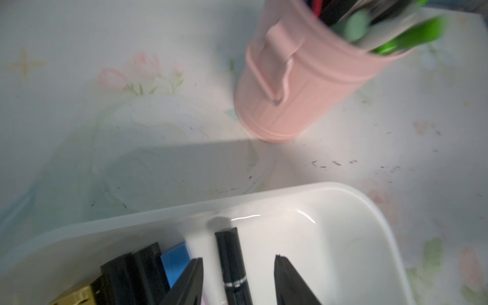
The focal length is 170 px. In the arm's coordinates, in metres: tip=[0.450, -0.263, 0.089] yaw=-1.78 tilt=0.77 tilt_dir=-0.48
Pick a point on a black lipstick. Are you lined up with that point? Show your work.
Black lipstick: pixel (232, 264)
Spot straight below the gripper: (222, 243)
Error right in the image ~ 0.008 m
Error up in the image ~ -0.016 m
Image right, in the arm's axes = (cos(yaw), sin(yaw)) = (cos(-1.78), sin(-1.78)) = (-0.208, -0.978)
Image up, in the arm's axes = (-sin(yaw), cos(yaw)) = (0.978, -0.208)
Move = error right * image right + error up * image up = 0.008 * (-0.208, -0.978) + (-0.016) * (0.978, -0.208) = (-0.017, -0.004) m
New position = tip + move = (0.450, -0.263) + (-0.017, -0.004) = (0.433, -0.267) m
Length of the move = sqrt((-0.017)**2 + (-0.004)**2) = 0.017 m
Lined up (within 0.02 m)? 0.017 < 0.02, so yes
